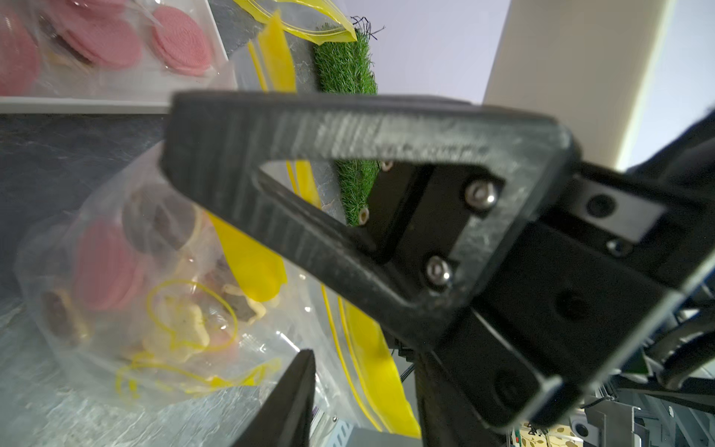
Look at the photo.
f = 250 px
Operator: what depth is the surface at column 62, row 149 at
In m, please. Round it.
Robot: Somewhere near 0.15 m.
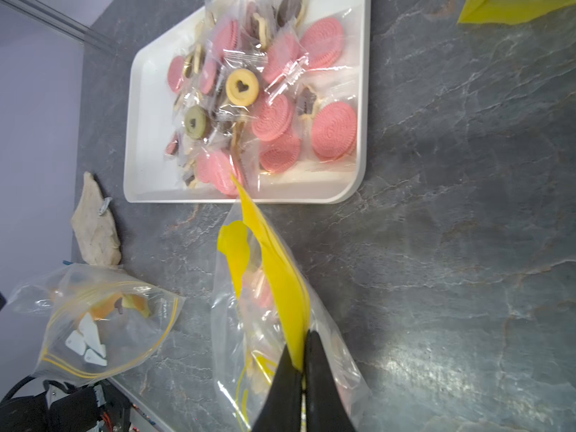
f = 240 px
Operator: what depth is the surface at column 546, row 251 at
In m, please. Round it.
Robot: Somewhere near 0.13 m.
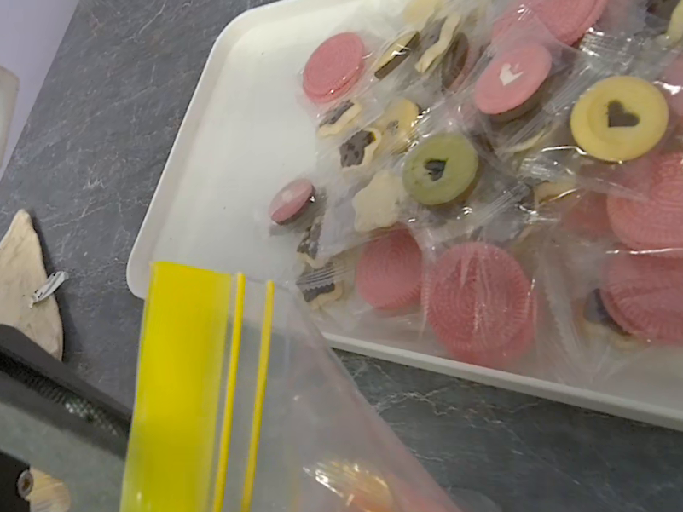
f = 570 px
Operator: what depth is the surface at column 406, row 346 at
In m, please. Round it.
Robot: Somewhere near 0.29 m.
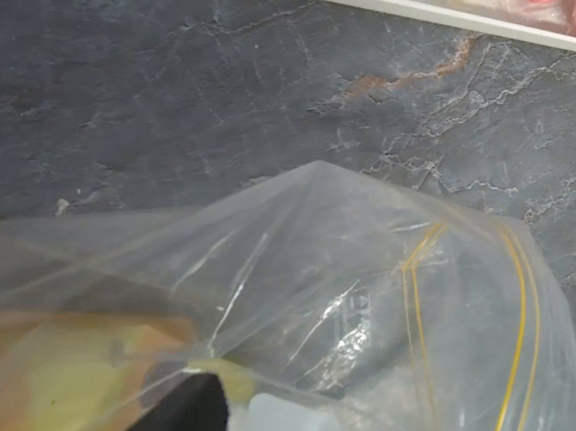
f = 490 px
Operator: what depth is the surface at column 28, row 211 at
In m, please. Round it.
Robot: Somewhere near 0.22 m.
